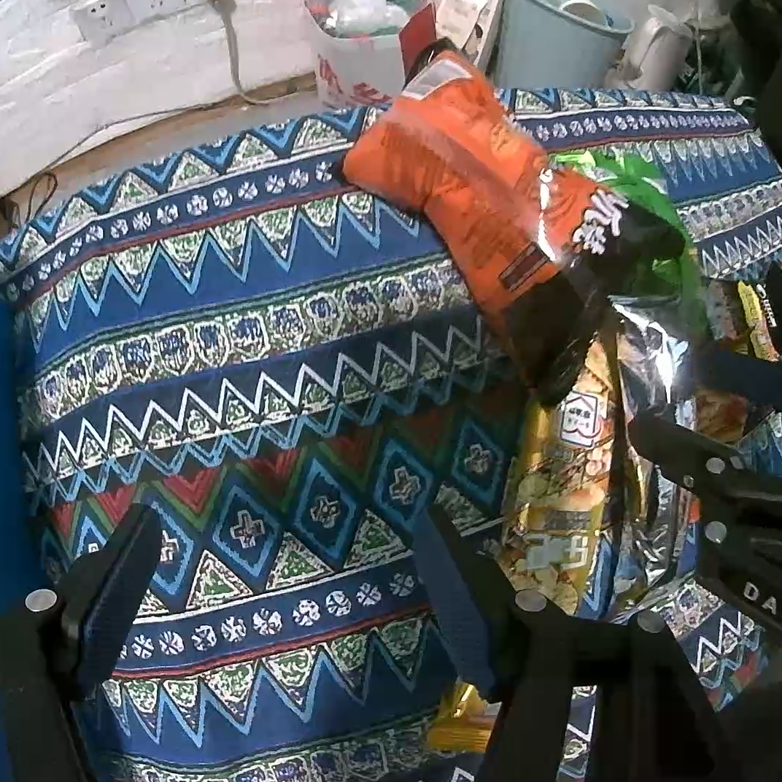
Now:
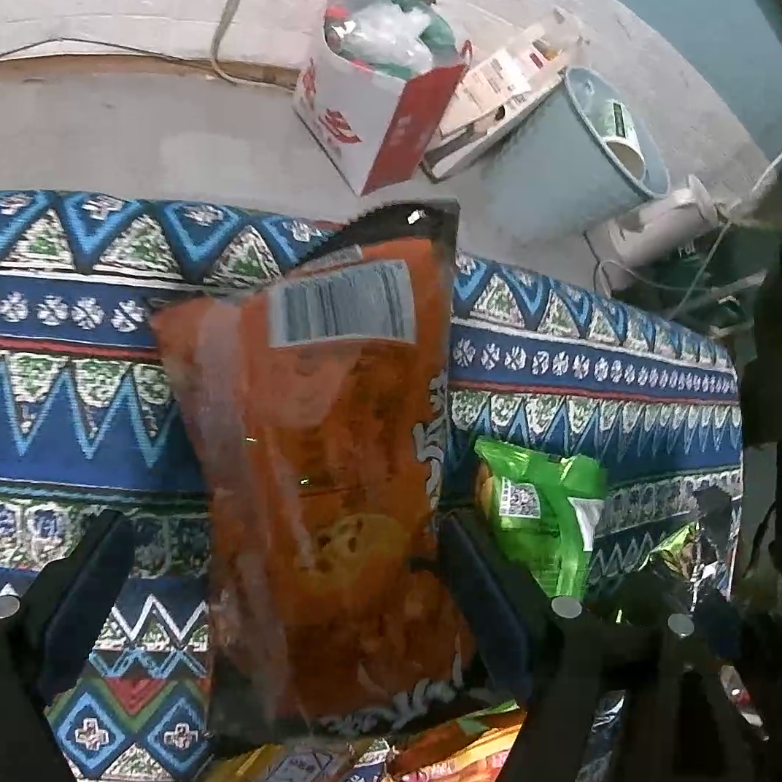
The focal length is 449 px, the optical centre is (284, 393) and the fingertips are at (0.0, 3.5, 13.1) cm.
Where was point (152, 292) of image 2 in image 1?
[333, 153]
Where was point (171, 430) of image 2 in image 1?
[381, 222]
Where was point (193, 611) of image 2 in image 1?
[447, 335]
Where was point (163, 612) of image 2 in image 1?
[426, 342]
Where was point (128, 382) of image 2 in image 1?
[341, 206]
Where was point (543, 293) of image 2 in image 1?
[554, 91]
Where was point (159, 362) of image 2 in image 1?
[356, 188]
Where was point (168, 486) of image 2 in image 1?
[394, 256]
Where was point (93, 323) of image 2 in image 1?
[304, 182]
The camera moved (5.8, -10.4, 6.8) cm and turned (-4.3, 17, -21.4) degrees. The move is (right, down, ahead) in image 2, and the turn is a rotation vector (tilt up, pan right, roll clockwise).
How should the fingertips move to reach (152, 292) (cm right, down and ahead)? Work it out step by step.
Match in image 1: (333, 153)
Lens distortion: too large to triangulate
Estimated depth: about 14.5 cm
Right of the camera: about -4.5 cm
Down from the camera: about -3.4 cm
From the fingertips = (right, down, depth) - fingertips = (-4.5, -3.4, 14.5) - (0.0, 3.5, 13.1) = (-4.5, -6.9, 1.4) cm
Is that point where the fingertips would close? no
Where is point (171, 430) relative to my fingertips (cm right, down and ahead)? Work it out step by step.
Match in image 1: (381, 222)
Lens distortion: small
Corrected for the turn = (381, 222) rotated by (4.3, -17, 21.4) degrees = (311, 213)
Parallax in y = 213 - 430 = -217 px
Pixels from centre = 213 - 393 = -180 px
Depth = (focal length * move down - pixels from centre * move ahead) / parallax = (449 * (-10.4) - (-180) * 6.8) / (-217) = (-4669.6 - (-1224)) / (-217) = -3445.6 / (-217) = 15.9 cm
Right of the camera = (x - centre x) * depth / focal length = (171 - 284) * 15.9 / 449 = -4.0 cm
Down from the camera = (y - centre y) * depth / focal length = (430 - 393) * 15.9 / 449 = 1.3 cm
From the fingertips = (right, down, depth) - fingertips = (-4.0, 1.3, 15.9) - (0.0, 3.5, 13.1) = (-4.0, -2.2, 2.8) cm
Is that point where the fingertips would close? no
